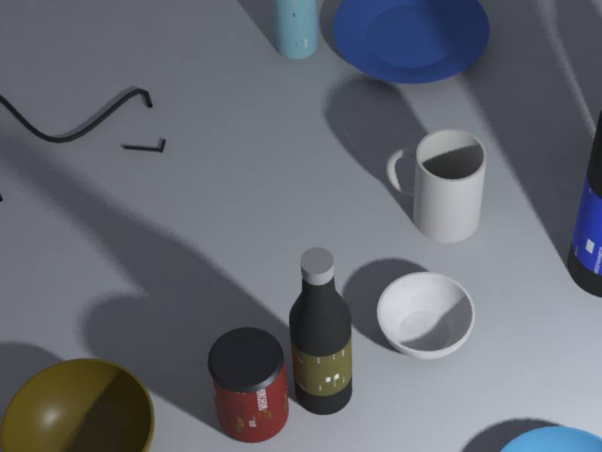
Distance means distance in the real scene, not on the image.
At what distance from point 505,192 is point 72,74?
571 millimetres

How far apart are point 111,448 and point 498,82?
664 mm

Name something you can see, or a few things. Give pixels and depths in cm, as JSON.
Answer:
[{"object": "bowl", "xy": [426, 315], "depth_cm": 135.7}, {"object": "can", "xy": [249, 384], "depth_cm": 119.2}]

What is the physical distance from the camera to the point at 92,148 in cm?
152.8

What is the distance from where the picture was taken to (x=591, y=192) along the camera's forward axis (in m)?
1.263

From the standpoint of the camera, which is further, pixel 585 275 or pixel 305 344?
pixel 585 275

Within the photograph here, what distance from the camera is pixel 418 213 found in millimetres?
1410

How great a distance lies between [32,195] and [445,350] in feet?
1.750

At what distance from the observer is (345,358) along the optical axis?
4.026 feet

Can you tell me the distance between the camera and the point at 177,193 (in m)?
1.479

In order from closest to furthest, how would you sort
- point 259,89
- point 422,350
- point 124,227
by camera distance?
point 422,350
point 124,227
point 259,89

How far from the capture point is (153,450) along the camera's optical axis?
1277 mm

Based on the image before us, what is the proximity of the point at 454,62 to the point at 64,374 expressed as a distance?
2.075 ft

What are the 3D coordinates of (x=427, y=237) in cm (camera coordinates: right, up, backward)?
(14.4, -1.3, -142.5)

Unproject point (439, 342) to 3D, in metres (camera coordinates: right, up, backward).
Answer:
(0.147, -0.124, -1.336)

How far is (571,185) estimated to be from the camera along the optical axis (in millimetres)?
1463

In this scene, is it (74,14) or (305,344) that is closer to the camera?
(305,344)

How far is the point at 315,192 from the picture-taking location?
4.829 feet
